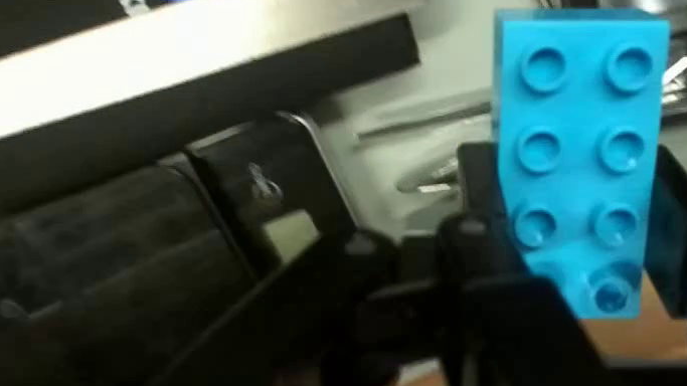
viewer distance to pixel <199, 383> ... 0.09 metres
range to pixel <430, 270> ... 0.12 metres
pixel <545, 353> depth estimate ... 0.09 metres
pixel <317, 168> depth from viewpoint ... 0.33 metres
pixel <545, 353> → pixel <430, 270> length ... 0.04 metres
far object pixel <119, 290> vs pixel <208, 79> ... pixel <119, 290>
pixel <422, 154> distance to camera ... 0.34 metres
